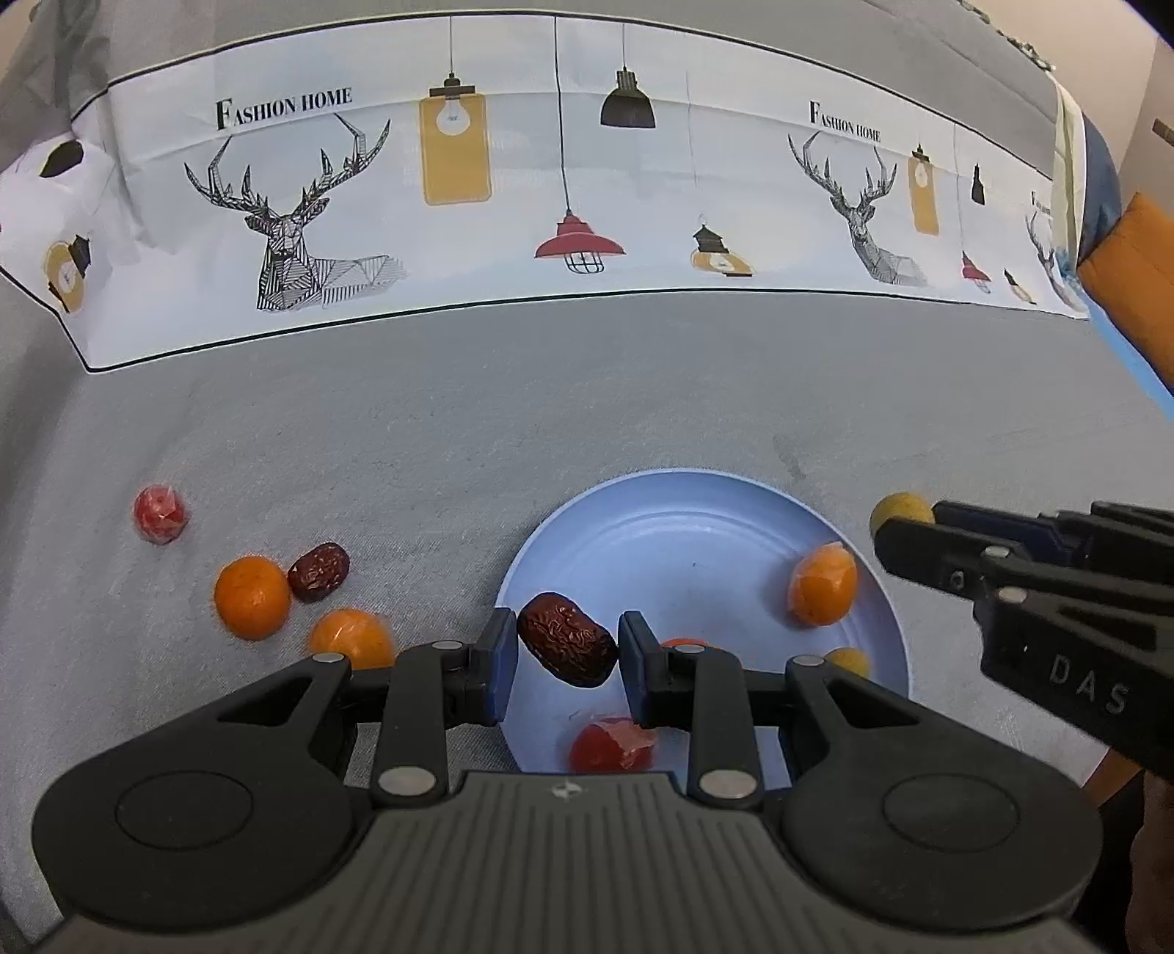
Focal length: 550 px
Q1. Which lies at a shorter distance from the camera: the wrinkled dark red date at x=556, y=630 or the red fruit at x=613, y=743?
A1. The wrinkled dark red date, by the look of it.

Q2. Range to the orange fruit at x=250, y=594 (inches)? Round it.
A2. The camera is 8 inches from the orange fruit at x=250, y=594.

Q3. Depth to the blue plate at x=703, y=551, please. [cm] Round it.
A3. Maybe 28 centimeters.

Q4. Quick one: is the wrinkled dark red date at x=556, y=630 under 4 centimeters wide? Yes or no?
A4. yes

